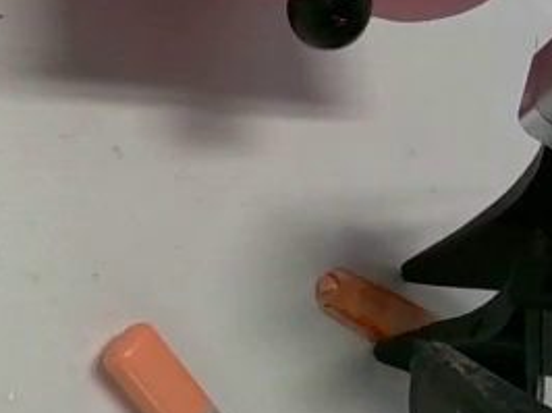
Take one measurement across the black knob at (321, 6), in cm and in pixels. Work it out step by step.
Real size ≈ 2.9 cm
Edge pixels: (287, 6), (370, 6)
Apparent size = 370 - 287 = 83 px
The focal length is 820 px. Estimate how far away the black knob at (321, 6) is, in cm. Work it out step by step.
Distance from the camera = focal length × real size / apparent size = 820 × 2.9 / 83 = 28.7 cm
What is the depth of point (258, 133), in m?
0.38
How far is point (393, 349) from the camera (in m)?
0.39
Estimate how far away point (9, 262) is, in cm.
29.2
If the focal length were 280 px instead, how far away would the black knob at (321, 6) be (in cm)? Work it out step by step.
Distance from the camera = focal length × real size / apparent size = 280 × 2.9 / 83 = 9.8 cm
